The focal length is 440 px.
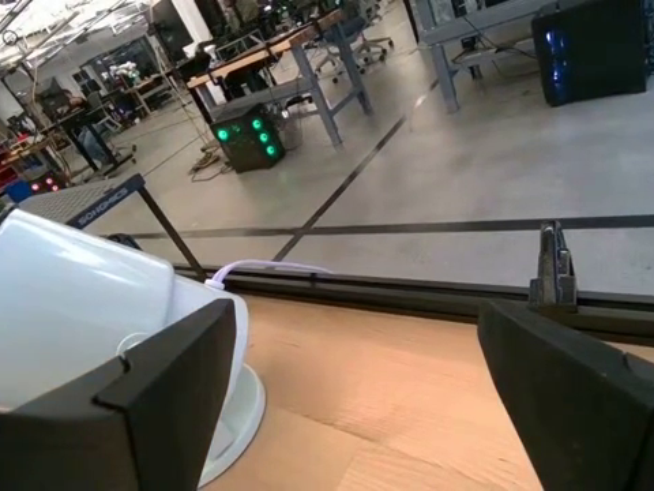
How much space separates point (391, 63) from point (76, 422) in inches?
185.79

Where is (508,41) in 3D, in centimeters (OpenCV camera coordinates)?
(125.0, -140.1, 302.7)

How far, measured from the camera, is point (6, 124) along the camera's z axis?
13.230 ft

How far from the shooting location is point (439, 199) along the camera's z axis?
81.39 inches

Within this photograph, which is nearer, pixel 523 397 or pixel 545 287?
pixel 523 397

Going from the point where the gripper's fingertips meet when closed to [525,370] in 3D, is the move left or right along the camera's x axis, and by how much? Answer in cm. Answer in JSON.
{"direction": "right", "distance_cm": 3.0}

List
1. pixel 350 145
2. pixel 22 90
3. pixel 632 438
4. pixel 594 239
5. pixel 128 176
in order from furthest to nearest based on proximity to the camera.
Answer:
pixel 22 90 → pixel 350 145 → pixel 594 239 → pixel 128 176 → pixel 632 438

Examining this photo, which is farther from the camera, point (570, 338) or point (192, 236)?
point (192, 236)

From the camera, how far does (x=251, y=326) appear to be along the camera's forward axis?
1.334 ft

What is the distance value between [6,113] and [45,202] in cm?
459.0

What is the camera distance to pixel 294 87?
3.090m

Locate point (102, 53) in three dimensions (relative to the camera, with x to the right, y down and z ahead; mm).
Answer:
(-2181, -1862, 4230)

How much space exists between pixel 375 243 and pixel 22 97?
3824 mm

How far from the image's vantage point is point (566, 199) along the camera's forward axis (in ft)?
5.650

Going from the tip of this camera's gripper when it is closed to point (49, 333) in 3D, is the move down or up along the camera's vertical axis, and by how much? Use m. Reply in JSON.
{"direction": "down", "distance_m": 0.025}

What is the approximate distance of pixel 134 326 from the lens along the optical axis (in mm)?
235

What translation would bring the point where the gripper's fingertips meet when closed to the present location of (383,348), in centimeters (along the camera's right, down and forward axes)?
(3.1, 5.6, 20.8)

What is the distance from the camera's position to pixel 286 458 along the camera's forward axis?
0.274 metres

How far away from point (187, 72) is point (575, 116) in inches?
109.26

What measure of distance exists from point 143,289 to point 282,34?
3141 mm

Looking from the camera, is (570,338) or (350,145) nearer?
(570,338)

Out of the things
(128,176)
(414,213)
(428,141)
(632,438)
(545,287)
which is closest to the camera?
(632,438)

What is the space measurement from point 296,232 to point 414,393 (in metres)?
2.023

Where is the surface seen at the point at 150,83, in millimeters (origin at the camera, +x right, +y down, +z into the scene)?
(-1787, -1635, 4424)

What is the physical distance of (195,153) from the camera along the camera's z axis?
14.249 feet

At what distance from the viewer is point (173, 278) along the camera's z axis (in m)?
0.272

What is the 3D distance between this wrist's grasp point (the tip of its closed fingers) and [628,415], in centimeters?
5.8
